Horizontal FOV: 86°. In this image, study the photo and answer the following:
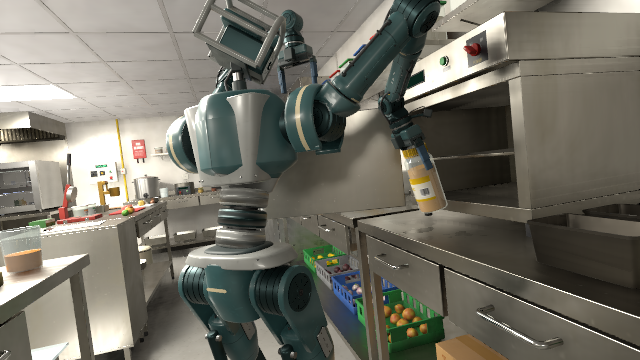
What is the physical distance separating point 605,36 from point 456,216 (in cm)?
62.6

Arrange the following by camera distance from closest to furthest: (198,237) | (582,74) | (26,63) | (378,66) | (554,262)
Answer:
(554,262) < (378,66) < (582,74) < (26,63) < (198,237)

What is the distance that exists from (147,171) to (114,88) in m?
2.06

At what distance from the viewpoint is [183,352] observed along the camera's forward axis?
2.26m

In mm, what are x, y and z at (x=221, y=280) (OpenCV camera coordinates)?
(-227, 232, 795)

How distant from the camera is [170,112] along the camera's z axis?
5224 mm

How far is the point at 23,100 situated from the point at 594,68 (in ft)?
15.70

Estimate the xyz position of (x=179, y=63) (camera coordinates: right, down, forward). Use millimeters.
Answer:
(-1245, -1033, 3059)

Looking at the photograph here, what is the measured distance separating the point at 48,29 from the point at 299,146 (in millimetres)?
2305

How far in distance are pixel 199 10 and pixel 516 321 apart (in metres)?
2.27

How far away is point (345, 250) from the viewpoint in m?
1.51

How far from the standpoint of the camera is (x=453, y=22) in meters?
1.28

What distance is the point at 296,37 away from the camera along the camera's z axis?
1.09m

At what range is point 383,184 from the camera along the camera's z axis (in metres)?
1.25

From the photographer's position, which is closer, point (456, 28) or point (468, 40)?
point (468, 40)

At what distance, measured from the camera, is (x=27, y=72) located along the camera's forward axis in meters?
2.86

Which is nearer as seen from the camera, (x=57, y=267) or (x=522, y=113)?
(x=522, y=113)

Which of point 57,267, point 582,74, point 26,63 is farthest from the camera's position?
point 26,63

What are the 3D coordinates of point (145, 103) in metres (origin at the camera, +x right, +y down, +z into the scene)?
(-2.251, -0.987, 4.451)

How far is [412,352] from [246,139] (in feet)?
4.36

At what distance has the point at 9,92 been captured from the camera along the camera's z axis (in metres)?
3.33

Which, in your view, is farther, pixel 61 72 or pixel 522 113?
pixel 61 72

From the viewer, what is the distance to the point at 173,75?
3.39 metres
